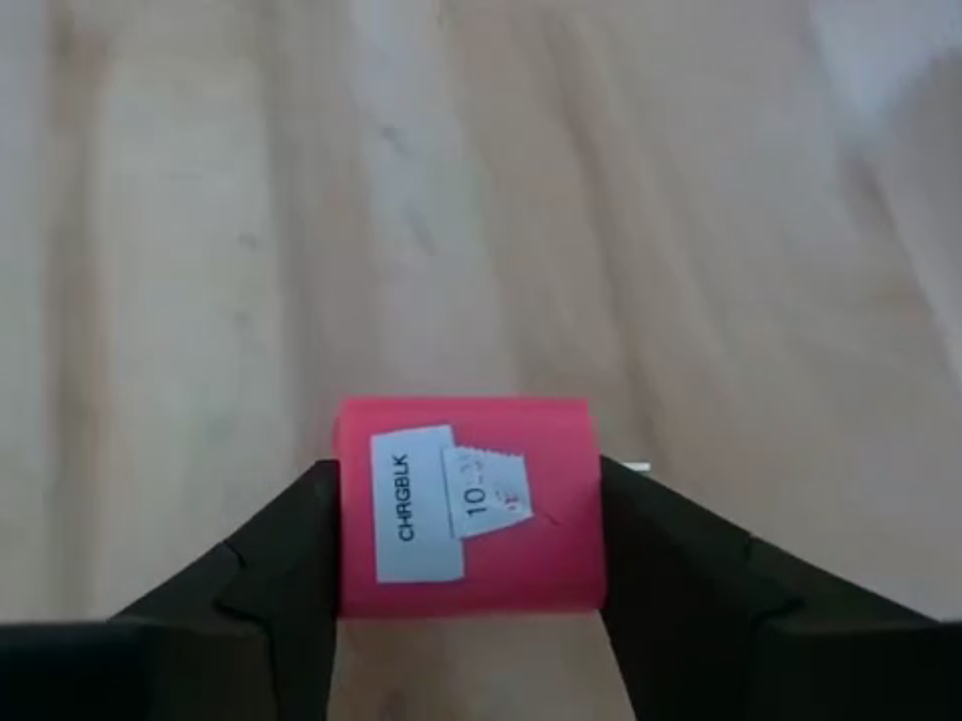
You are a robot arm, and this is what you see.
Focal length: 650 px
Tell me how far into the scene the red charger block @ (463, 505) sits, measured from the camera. roughly 9.1 centimetres
